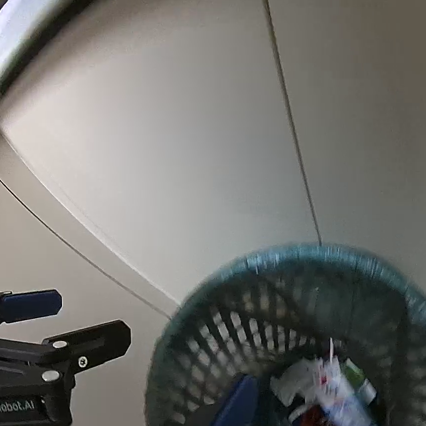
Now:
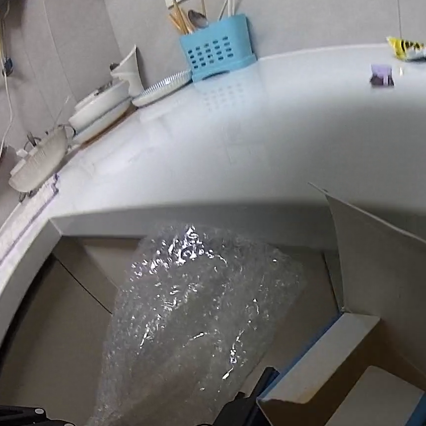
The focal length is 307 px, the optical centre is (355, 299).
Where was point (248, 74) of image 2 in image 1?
out of view
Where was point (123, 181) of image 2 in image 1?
out of view
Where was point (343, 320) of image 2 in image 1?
moved
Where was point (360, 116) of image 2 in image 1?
out of view
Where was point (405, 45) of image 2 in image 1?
out of view
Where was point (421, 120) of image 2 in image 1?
out of view
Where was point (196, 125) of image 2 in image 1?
out of view
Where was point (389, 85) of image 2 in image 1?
out of view
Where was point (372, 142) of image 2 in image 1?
out of view
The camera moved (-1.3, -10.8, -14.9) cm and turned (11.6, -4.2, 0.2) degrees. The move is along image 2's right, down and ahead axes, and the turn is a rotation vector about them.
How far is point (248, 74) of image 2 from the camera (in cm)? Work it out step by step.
In image 1: out of view, so can't triangulate
Depth ≈ 42.1 cm
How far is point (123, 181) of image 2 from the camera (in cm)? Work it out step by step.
In image 1: out of view, so can't triangulate
Depth ≈ 23.4 cm
